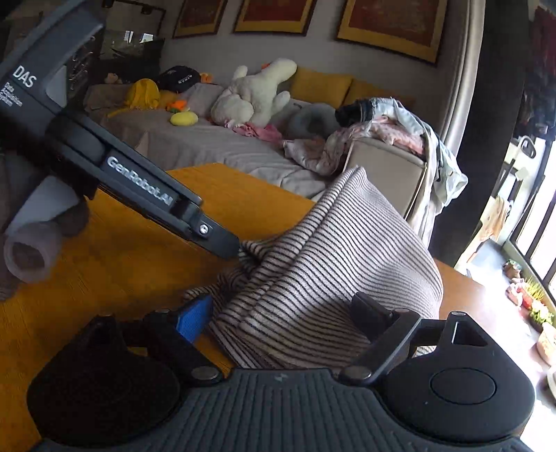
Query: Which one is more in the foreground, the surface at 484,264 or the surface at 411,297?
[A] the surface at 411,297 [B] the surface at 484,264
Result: [A] the surface at 411,297
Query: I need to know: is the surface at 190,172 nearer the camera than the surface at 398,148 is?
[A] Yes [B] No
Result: [A] Yes
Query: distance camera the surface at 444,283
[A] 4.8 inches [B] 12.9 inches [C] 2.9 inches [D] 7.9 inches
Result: [B] 12.9 inches
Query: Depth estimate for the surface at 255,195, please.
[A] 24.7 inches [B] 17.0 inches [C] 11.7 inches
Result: [B] 17.0 inches
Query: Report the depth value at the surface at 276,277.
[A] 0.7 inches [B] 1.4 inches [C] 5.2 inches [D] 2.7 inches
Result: [C] 5.2 inches
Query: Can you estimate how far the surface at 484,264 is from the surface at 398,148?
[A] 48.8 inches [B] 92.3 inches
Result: [B] 92.3 inches
